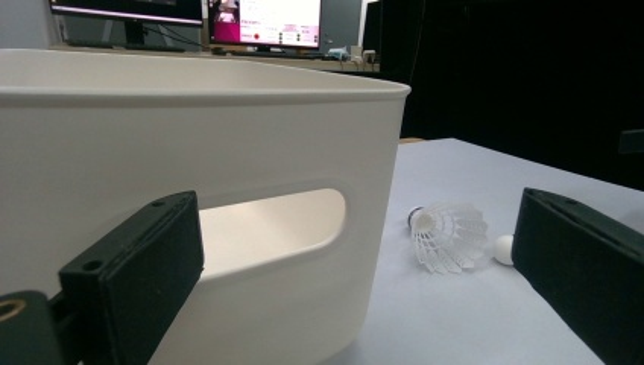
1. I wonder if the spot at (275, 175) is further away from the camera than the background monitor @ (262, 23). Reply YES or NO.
NO.
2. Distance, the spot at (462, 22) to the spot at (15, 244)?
Roughly 1626 mm.
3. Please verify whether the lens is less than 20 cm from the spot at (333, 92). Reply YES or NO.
YES.
